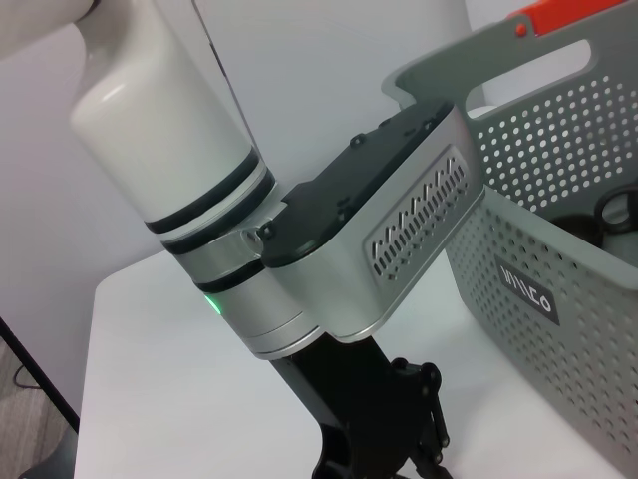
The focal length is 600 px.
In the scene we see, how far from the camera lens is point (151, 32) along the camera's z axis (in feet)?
0.733

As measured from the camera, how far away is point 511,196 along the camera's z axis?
0.505 metres

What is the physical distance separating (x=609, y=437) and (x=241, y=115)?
60.4 cm

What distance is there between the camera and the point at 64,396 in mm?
873

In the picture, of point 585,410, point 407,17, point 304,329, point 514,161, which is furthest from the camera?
point 407,17

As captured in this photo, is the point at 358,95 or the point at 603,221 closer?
the point at 603,221

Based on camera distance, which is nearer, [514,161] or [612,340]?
[612,340]

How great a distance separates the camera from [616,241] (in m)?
0.497

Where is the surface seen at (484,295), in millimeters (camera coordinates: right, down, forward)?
(106, 36, 404)

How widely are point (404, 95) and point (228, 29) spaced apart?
17.02 inches

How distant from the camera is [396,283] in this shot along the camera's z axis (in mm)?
239

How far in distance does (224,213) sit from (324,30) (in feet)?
1.965

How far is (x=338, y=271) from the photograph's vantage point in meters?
0.222

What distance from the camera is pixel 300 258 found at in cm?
21.8

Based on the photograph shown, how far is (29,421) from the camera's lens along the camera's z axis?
1.879m

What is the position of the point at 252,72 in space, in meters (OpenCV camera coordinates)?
(-0.092, -0.217, 0.774)

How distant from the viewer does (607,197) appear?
499mm

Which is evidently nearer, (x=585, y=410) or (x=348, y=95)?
(x=585, y=410)

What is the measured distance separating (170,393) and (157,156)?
35.8 cm

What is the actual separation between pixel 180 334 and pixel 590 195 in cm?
40.6

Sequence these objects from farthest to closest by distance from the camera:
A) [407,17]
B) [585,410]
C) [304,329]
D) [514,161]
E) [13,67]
[407,17]
[13,67]
[514,161]
[585,410]
[304,329]

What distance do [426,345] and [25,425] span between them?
5.846ft

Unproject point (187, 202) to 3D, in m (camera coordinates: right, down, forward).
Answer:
(-0.053, -0.015, 0.234)
